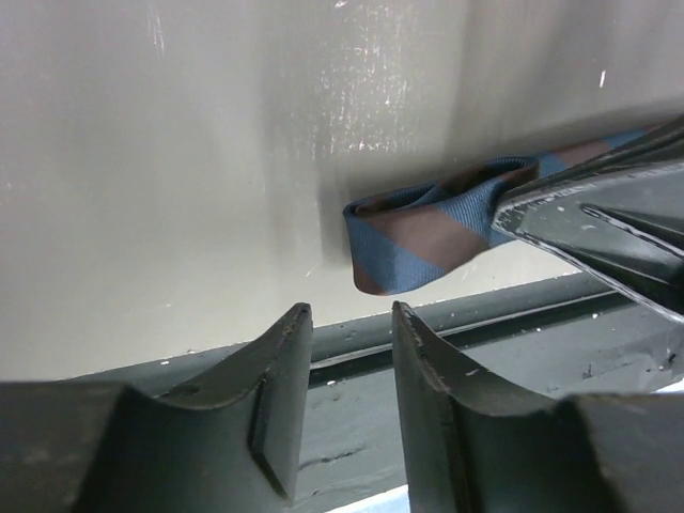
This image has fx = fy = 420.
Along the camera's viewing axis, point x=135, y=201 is 15 centimeters out.
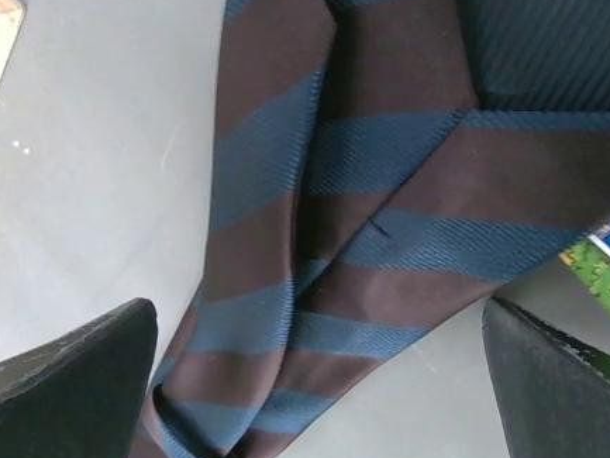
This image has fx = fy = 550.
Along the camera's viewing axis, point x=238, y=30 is 13 centimeters out.
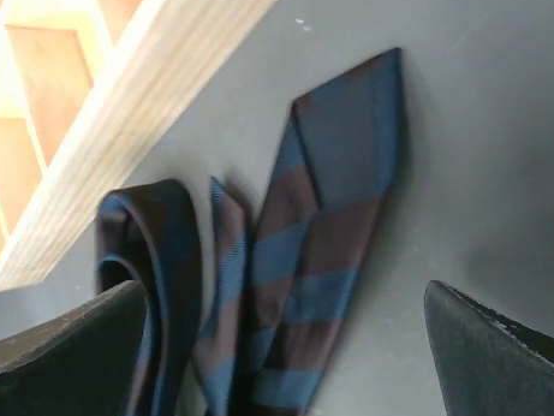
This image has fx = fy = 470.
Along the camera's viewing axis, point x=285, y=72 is 20 centimeters out.
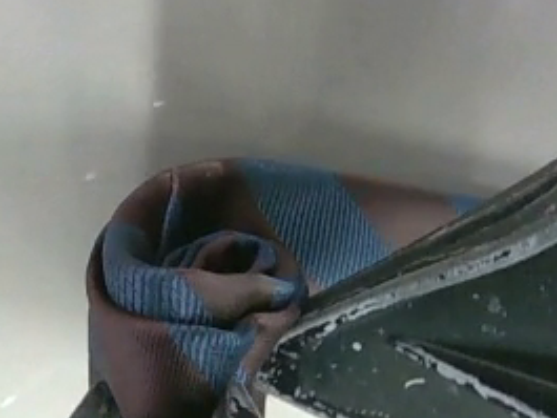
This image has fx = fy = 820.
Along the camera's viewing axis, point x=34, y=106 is 18 centimeters out.
